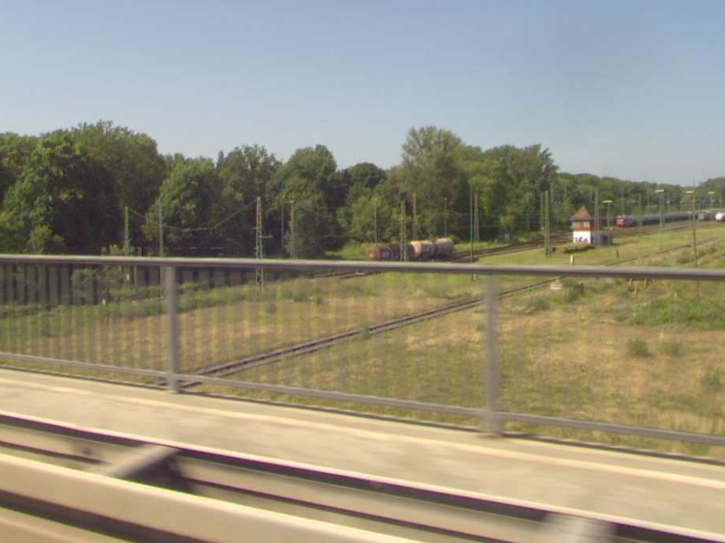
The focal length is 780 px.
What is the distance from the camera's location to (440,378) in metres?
46.9

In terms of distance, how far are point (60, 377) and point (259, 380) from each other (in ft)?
40.5

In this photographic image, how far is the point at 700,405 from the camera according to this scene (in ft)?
137

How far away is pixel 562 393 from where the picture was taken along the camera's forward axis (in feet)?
143

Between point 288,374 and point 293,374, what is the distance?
333 mm

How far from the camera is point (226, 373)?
1861 inches

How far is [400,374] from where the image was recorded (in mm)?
47930

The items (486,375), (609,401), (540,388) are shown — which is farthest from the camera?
(486,375)

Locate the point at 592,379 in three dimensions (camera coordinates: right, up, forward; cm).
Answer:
(1259, -576, 4674)

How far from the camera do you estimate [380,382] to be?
45.2m

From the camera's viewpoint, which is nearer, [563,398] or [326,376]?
[563,398]

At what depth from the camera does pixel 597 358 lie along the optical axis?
174 feet

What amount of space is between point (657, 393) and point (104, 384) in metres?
29.8

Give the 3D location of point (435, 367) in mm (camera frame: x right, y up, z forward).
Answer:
(4270, -5684, 49731)

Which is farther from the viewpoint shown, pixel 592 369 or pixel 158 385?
pixel 592 369

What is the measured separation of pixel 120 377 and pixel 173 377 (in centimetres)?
331

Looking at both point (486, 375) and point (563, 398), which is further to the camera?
point (486, 375)

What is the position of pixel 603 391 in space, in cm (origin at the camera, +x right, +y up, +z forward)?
(1237, -598, 4386)

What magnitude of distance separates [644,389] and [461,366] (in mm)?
10622

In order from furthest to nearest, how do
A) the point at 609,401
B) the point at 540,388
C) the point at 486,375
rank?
the point at 486,375
the point at 540,388
the point at 609,401

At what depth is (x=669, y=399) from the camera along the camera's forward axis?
139 ft

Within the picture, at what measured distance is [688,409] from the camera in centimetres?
4106

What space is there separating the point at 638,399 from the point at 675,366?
10.2m
